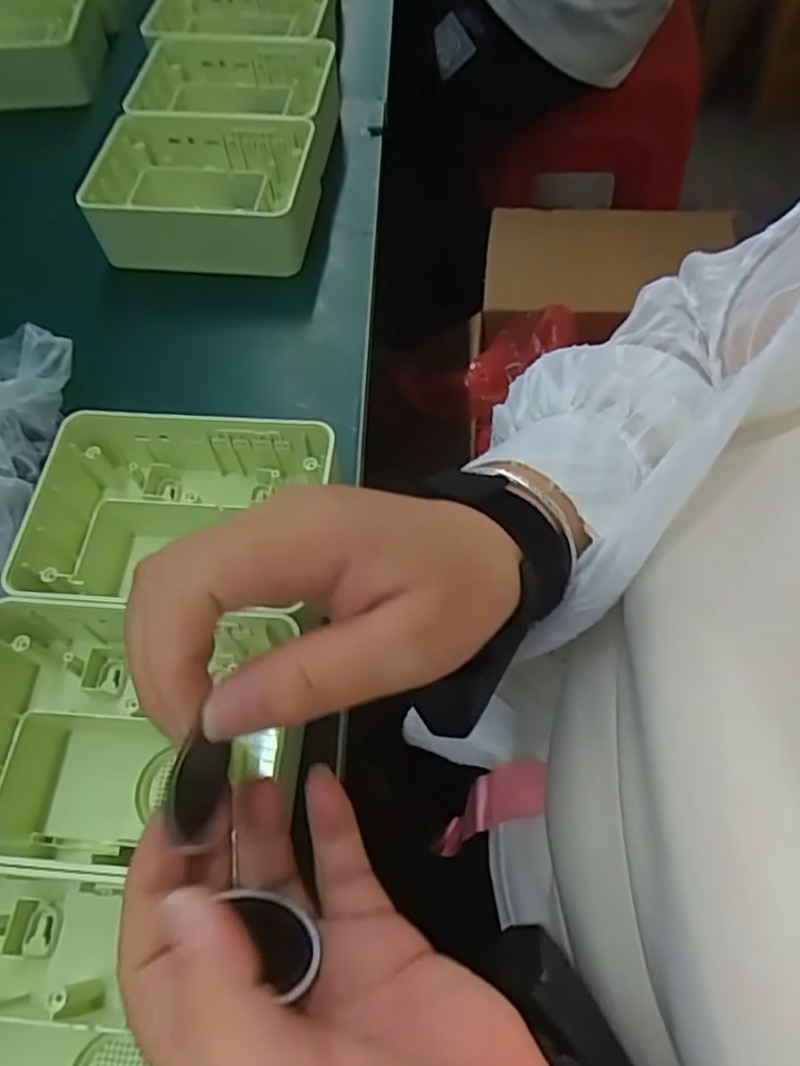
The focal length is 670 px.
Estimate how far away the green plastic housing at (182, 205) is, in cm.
46.6
